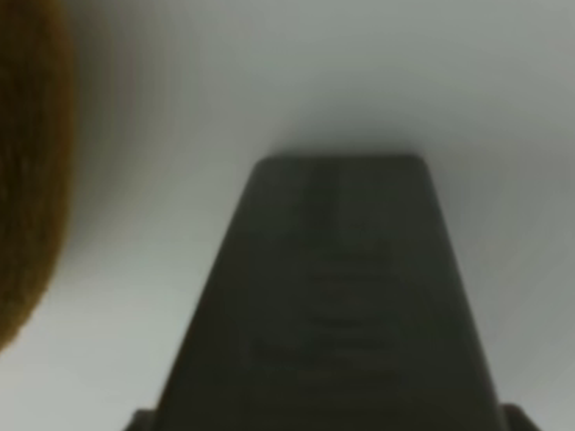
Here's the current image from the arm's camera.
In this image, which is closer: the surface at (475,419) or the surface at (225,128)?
The surface at (475,419)
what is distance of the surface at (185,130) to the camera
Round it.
Approximately 18 centimetres
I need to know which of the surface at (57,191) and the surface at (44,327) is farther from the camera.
The surface at (44,327)
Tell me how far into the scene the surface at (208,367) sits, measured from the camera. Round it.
Approximately 10 centimetres
